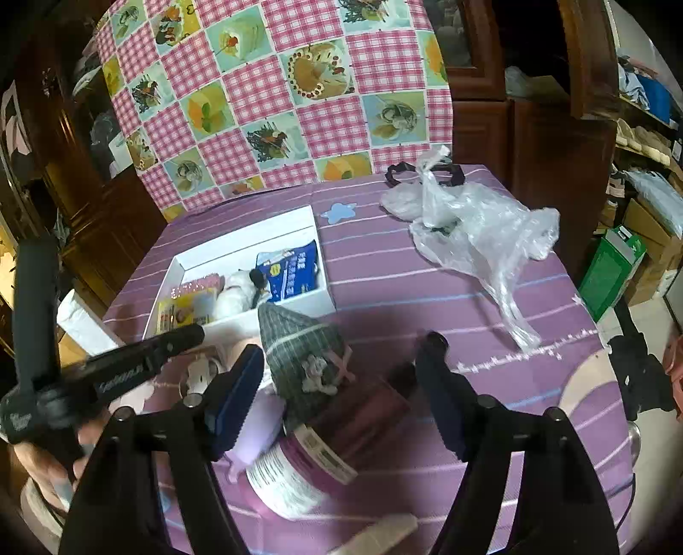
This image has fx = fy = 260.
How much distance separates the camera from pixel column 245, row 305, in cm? About 28.0 centimeters.
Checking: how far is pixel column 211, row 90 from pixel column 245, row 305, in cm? About 45.1 centimeters.
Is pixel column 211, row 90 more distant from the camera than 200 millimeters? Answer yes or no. Yes.
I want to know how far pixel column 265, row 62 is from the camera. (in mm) About 342 millimeters.
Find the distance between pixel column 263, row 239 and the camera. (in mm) About 423 millimeters.
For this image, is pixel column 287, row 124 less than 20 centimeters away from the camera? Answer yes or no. No.
